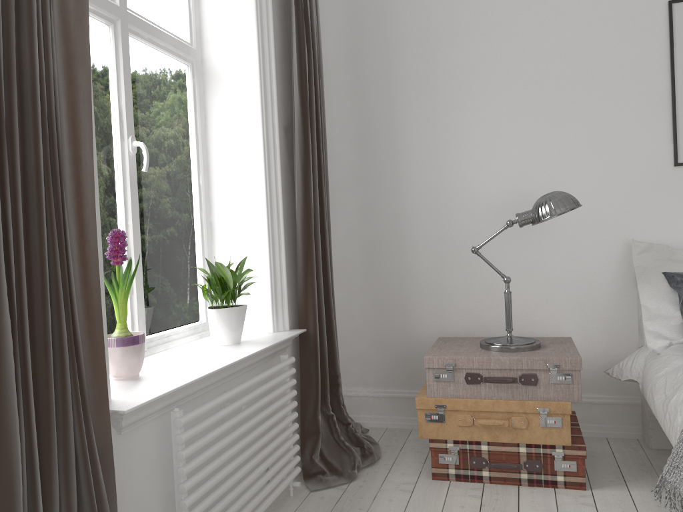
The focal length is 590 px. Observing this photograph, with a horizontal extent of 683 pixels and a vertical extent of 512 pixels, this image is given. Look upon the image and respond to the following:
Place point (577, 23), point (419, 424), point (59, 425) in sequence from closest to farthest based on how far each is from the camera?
1. point (59, 425)
2. point (419, 424)
3. point (577, 23)

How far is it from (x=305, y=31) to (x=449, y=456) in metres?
2.08

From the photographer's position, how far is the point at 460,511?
2313 mm

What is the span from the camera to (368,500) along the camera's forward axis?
245 centimetres

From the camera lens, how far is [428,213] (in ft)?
10.8

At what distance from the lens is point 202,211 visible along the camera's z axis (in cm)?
271

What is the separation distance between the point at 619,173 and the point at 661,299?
0.72 meters

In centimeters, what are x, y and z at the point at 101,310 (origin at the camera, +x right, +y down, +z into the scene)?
(-56, 13, 139)

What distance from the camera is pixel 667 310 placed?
8.50 feet

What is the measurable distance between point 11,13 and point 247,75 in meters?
1.50

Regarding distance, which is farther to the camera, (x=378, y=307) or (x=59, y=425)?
(x=378, y=307)

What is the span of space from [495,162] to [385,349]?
1.21 m

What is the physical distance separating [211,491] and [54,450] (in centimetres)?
88

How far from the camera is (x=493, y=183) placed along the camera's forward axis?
10.4 ft

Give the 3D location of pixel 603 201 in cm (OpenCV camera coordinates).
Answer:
(134, -28, 303)

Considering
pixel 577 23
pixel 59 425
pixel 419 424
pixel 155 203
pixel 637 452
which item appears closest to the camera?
pixel 59 425

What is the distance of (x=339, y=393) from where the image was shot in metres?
2.94

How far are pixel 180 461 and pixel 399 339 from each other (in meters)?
1.85

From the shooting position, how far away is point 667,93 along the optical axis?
292 centimetres

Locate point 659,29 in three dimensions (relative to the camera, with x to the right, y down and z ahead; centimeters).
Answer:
(157, -112, 292)

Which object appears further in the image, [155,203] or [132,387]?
[155,203]

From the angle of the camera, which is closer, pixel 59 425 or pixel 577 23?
pixel 59 425

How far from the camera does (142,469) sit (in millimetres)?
1683
